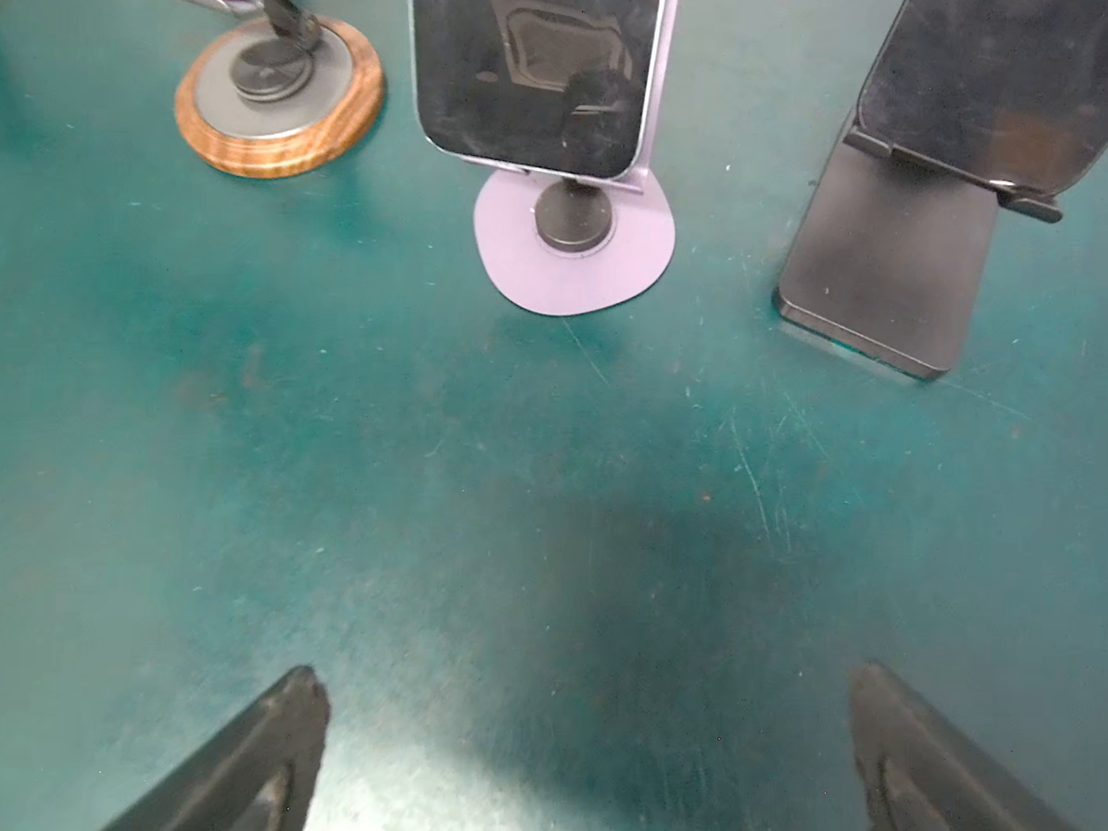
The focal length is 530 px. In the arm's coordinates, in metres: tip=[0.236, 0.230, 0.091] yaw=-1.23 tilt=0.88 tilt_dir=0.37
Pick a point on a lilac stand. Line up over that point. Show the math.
Lilac stand: pixel (554, 283)
Spot straight below the gripper: (587, 675)
Gap right in the image ≈ -0.012 m
Gap up in the image ≈ 0.134 m
Image right, in the arm's axes = (cos(yaw), sin(yaw)) = (cos(-1.23), sin(-1.23)) = (0.334, -0.942)
Image up, in the arm's axes = (-sin(yaw), cos(yaw)) = (0.942, 0.334)
Move = gap right × image right + gap up × image up = -0.012 × (0.334, -0.942) + 0.134 × (0.942, 0.334) = (0.122, 0.056) m
Goal = tip + move = (0.236, 0.230) + (0.122, 0.056) = (0.358, 0.286) m
Length of the move = √(0.122² + 0.056²) = 0.134 m
Lined up before the move (within 0.02 m)? 0.134 ≥ 0.02, so no
